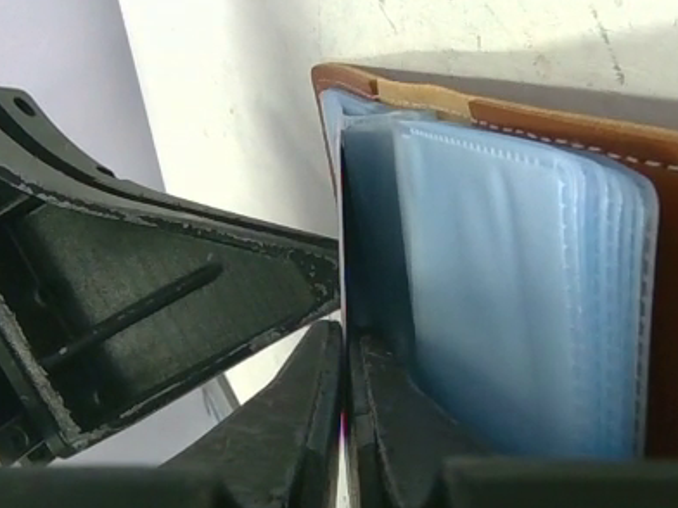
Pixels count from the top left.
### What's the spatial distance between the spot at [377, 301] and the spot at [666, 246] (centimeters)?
approximately 5.8 cm

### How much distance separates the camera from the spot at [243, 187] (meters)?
approximately 0.341 m

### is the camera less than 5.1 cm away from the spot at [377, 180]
no

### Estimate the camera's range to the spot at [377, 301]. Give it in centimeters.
approximately 13.4 cm

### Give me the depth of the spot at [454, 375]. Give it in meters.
approximately 0.115 m

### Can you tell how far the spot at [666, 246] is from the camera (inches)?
approximately 3.4 in

